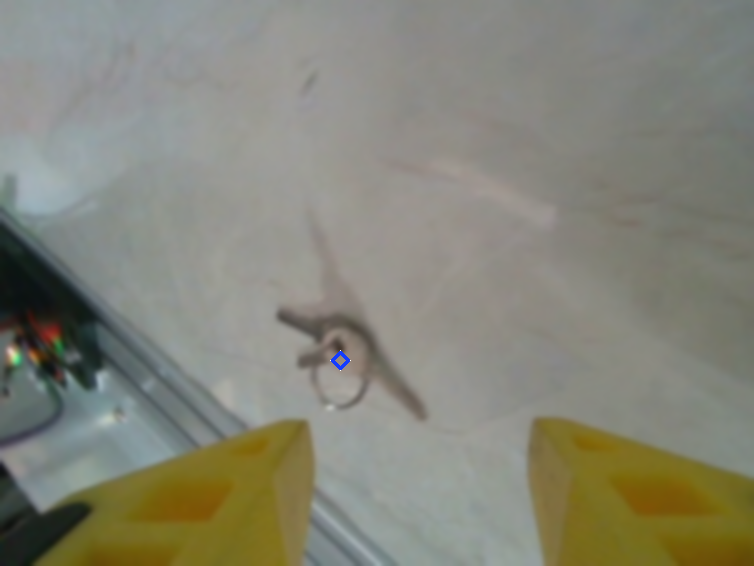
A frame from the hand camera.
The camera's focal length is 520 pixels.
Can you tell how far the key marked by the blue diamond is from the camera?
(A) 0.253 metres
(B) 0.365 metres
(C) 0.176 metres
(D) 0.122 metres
C
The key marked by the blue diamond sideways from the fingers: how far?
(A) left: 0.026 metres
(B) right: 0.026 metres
A
